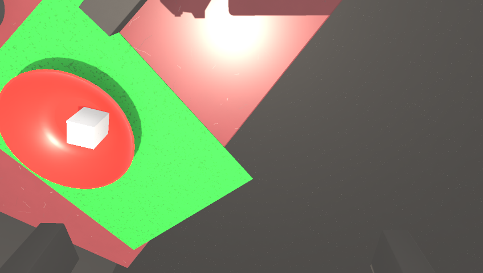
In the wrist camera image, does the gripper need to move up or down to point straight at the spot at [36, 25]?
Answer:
Up.
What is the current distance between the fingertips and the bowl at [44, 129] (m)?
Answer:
0.447m.
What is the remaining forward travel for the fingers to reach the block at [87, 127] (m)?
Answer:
0.263m.
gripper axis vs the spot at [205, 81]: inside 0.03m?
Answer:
No.
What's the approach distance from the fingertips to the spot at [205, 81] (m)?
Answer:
0.321m.
